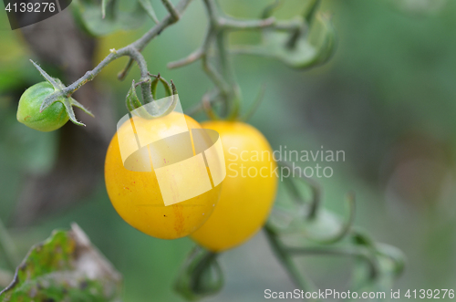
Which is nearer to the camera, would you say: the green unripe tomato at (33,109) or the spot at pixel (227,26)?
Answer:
I'd say the green unripe tomato at (33,109).
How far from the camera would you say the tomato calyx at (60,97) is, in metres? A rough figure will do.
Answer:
Close to 0.13 m.
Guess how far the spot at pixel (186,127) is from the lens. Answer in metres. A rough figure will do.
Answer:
Looks like 0.14 m.
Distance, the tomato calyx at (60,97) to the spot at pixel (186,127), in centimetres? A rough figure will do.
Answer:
About 3 cm apart.
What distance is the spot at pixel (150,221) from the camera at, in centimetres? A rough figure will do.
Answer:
Its depth is about 14 cm.
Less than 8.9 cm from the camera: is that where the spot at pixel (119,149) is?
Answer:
no
